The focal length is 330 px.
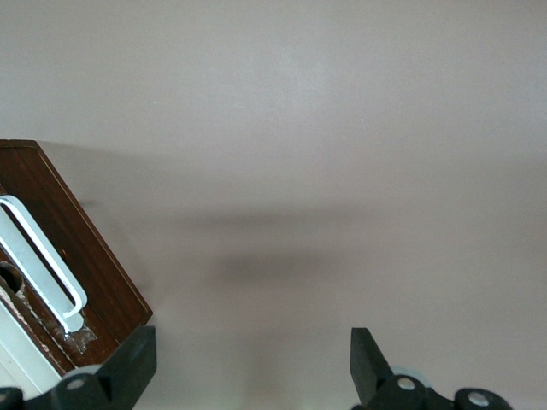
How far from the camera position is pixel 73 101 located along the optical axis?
0.53 metres

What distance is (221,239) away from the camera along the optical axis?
0.59 metres

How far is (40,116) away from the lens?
529 mm

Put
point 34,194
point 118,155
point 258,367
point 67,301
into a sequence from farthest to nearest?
point 258,367
point 118,155
point 34,194
point 67,301

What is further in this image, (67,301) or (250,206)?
(250,206)

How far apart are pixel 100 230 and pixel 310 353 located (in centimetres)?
45.5

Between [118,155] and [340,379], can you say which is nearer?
[118,155]

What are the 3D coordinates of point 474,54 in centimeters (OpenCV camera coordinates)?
(31.2, -24.4, 51.6)

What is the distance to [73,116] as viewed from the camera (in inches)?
20.88

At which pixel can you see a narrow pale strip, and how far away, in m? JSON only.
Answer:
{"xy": [21, 359], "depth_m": 0.385}

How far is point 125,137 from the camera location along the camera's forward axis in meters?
0.54

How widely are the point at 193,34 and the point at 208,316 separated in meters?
0.49

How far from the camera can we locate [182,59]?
51.3 cm

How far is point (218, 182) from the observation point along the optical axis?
0.56m

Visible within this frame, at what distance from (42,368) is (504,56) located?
78.1 cm

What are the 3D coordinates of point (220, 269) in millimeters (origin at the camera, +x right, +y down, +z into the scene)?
(-100, 109, 603)

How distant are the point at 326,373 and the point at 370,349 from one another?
1.982 feet

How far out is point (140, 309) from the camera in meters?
0.59
